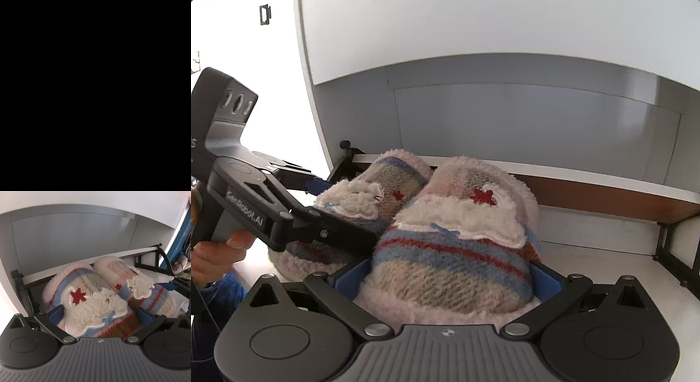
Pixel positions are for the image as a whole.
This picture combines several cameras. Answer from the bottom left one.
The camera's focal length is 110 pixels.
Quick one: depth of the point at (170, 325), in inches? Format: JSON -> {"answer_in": 2.9}
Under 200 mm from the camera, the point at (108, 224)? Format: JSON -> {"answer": false}
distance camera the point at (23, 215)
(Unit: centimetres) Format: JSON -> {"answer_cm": 16.7}
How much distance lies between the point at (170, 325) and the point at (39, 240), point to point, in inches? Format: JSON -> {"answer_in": 12.4}
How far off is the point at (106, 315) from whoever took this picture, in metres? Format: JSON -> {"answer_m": 0.113}
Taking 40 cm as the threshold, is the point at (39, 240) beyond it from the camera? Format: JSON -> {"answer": false}
